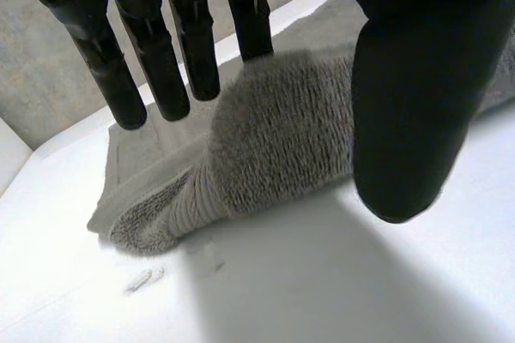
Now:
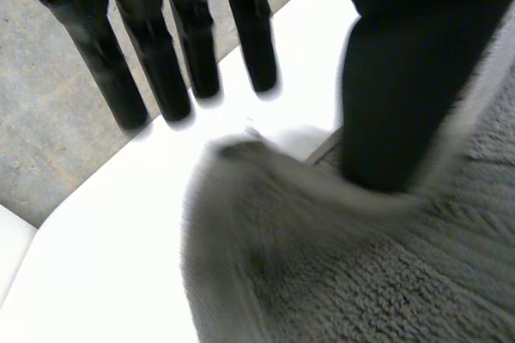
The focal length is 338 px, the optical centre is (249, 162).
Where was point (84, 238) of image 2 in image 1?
[66, 159]
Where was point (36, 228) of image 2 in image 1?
[32, 150]
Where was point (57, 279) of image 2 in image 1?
[44, 179]
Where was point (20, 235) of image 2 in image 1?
[20, 152]
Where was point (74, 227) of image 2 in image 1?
[60, 152]
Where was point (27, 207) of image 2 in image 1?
[28, 134]
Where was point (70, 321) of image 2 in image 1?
[49, 197]
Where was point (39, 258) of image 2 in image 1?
[33, 168]
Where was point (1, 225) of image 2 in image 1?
[8, 142]
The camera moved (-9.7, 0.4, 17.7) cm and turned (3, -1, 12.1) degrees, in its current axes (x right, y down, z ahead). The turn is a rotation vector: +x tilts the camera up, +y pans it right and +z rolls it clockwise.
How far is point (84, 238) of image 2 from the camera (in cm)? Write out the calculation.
In image 1: (66, 159)
Lens distortion: small
With the camera's turn undone = (66, 159) rotated by (-3, 1, -12.1) degrees = (78, 214)
Shift in y = 214 - 238 = -24 px
Pixels from centre = 214 - 162 = 52 px
Depth = (focal length · move down - pixels from centre · move ahead) / shift = (338 · 0.4 - 52 · 17.7) / (-24) = (135.2 - 920.4) / (-24) = -785.2 / (-24) = 32.7 cm
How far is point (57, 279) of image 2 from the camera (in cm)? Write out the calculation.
In image 1: (44, 179)
Lens distortion: small
With the camera's turn undone = (44, 179) rotated by (-3, 1, -12.1) degrees = (60, 238)
Shift in y = 238 - 279 = -41 px
Pixels from centre = 238 - 162 = 76 px
Depth = (focal length · move down - pixels from centre · move ahead) / shift = (338 · 0.4 - 76 · 17.7) / (-41) = (135.2 - 1345.2) / (-41) = -1210 / (-41) = 29.5 cm
